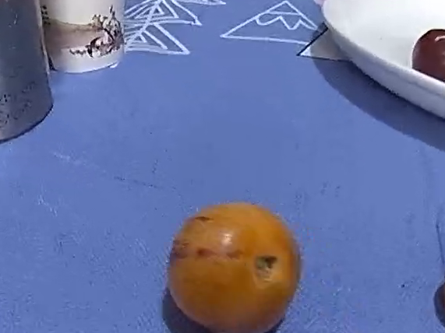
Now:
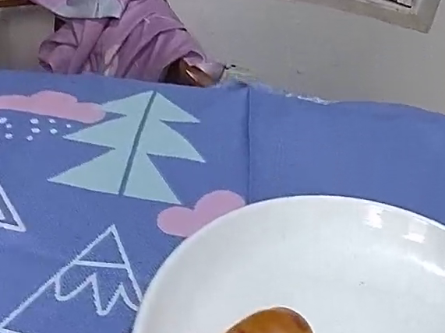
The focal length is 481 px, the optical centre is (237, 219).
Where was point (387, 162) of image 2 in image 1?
out of view
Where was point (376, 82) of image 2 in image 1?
out of view
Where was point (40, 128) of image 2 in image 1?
out of view
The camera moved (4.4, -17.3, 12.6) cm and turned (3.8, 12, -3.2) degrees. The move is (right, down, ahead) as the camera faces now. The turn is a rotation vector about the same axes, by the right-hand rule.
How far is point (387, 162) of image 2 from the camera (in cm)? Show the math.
Same point in image 1: out of view, so can't triangulate
Estimated depth: about 41.9 cm
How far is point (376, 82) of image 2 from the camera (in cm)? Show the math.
Same point in image 1: out of view, so can't triangulate
Estimated depth: about 132.2 cm
